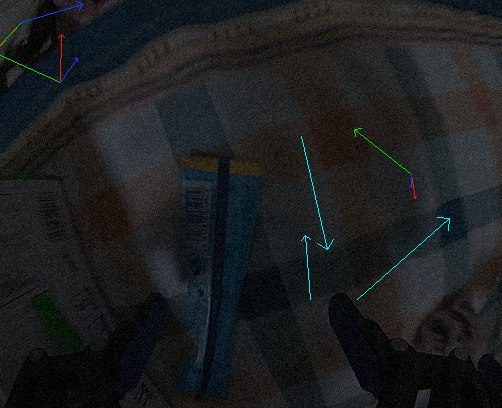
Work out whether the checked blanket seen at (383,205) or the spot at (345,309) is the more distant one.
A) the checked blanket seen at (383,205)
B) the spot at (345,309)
A
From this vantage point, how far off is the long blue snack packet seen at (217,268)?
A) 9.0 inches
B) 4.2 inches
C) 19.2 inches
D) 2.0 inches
B
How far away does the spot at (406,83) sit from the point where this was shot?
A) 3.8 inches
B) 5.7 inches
A
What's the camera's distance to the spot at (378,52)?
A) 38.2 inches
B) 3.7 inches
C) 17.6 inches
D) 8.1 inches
B
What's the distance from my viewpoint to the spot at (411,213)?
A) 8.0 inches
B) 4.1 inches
B
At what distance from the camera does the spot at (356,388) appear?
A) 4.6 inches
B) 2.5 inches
A
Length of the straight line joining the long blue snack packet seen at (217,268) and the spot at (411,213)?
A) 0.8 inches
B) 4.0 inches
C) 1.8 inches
B
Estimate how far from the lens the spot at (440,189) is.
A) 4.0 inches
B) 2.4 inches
A
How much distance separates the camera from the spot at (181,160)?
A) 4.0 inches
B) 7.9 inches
A
